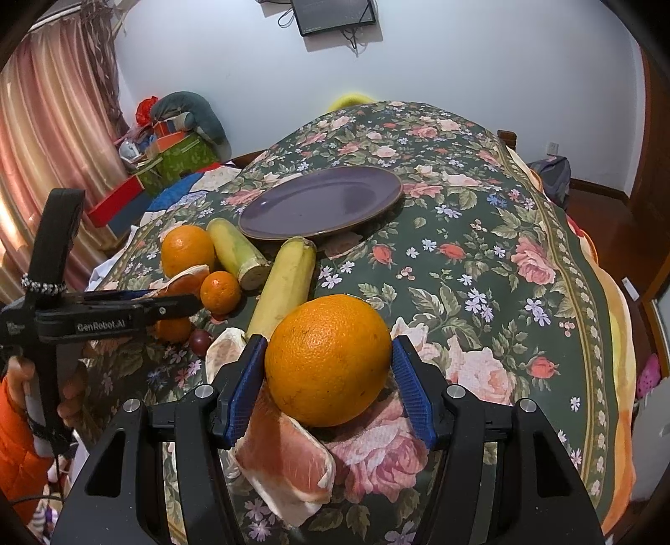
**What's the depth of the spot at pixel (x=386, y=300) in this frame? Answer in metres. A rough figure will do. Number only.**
0.18

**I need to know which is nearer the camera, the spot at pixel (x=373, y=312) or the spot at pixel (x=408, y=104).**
spot at pixel (x=373, y=312)

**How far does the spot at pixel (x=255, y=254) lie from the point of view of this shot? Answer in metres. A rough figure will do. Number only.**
0.22

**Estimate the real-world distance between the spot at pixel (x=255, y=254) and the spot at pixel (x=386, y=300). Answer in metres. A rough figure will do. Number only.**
0.12

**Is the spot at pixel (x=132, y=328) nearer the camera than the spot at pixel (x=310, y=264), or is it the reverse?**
spot at pixel (x=132, y=328)

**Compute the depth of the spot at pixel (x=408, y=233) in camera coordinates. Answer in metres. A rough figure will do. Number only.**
0.23

